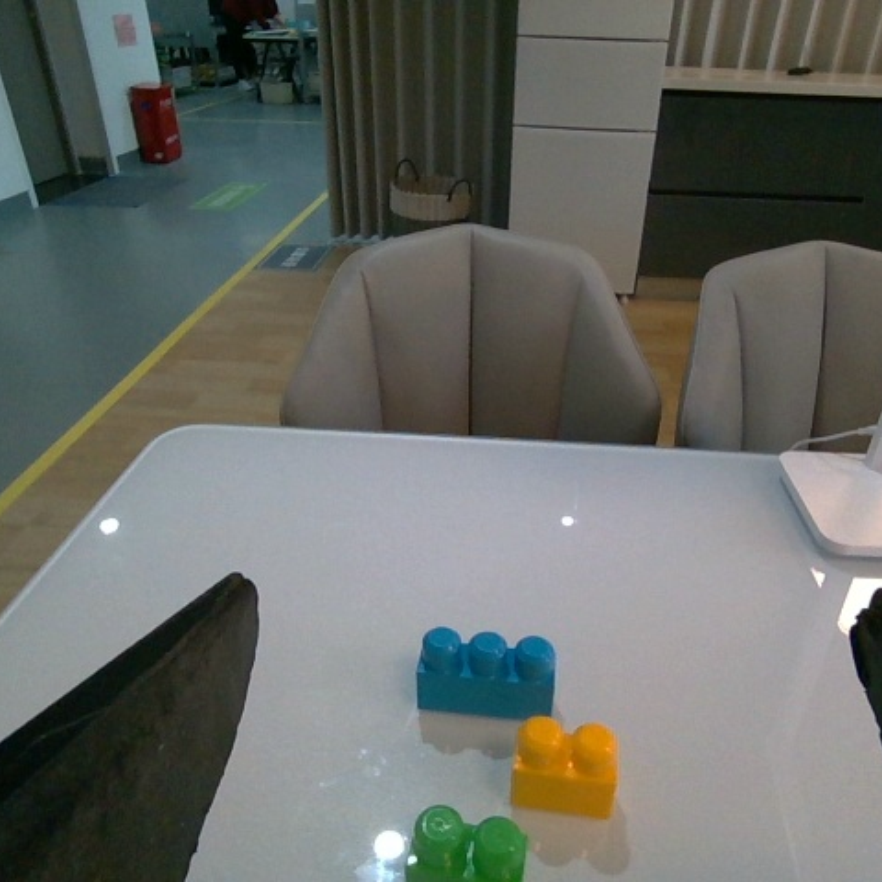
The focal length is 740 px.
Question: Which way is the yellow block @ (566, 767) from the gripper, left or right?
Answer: right

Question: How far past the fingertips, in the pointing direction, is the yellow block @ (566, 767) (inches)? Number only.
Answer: 8

